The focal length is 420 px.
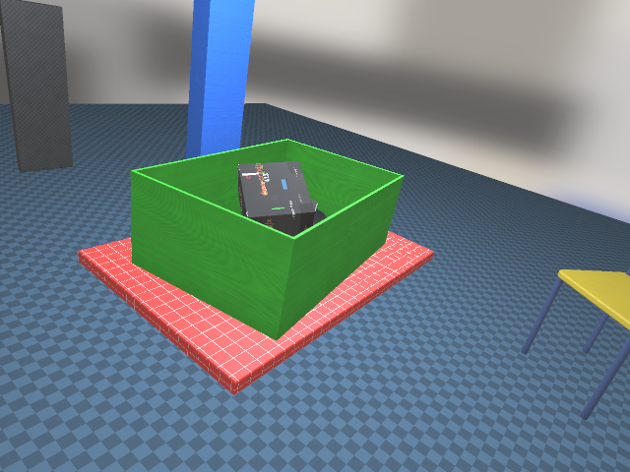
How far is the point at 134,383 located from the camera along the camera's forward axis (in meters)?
1.48

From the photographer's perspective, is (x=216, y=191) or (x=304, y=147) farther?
(x=304, y=147)

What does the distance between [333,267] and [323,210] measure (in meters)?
0.45

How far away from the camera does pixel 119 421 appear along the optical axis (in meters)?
1.34

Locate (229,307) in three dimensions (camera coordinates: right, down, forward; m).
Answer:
(-0.170, 0.142, 0.846)

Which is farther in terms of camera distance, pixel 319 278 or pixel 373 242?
pixel 373 242

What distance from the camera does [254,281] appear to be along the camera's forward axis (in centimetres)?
79.3

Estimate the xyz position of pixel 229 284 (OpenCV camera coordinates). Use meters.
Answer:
(-0.166, 0.095, 0.827)

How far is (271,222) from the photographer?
2.574 ft

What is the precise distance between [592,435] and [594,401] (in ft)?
0.41

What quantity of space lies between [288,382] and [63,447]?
74.1 centimetres

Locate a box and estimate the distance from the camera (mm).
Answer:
(276,196), 805 mm

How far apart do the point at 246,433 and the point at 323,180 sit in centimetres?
85.7

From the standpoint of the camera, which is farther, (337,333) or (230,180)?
(337,333)

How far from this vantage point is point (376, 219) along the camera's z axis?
112.3 centimetres

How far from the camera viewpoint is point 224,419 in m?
1.42

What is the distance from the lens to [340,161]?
1290mm

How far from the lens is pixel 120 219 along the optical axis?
8.342ft
